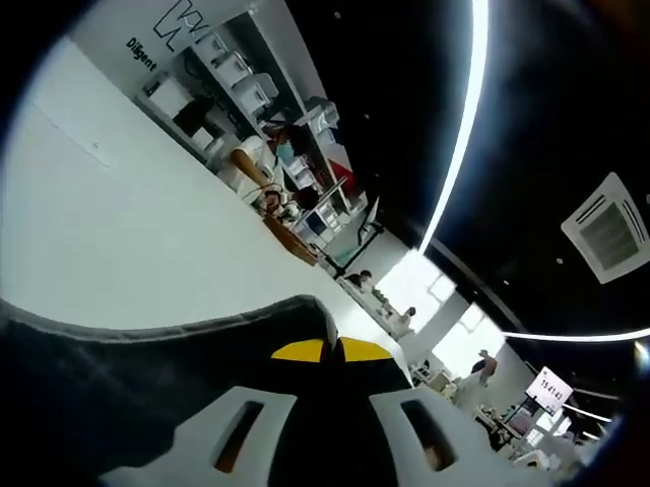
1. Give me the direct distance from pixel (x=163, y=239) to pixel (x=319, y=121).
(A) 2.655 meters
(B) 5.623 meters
A
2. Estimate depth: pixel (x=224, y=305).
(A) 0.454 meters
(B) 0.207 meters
B
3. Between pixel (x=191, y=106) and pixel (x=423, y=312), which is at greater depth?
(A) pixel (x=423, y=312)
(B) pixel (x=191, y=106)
A
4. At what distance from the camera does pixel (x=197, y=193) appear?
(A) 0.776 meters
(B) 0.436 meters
B
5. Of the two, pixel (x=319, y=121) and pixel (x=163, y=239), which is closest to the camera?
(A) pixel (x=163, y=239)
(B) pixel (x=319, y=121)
A
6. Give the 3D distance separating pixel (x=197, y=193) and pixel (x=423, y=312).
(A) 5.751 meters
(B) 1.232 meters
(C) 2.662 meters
A
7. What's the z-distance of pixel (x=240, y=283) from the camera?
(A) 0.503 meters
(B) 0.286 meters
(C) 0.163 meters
B
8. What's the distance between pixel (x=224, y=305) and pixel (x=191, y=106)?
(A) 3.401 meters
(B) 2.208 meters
B
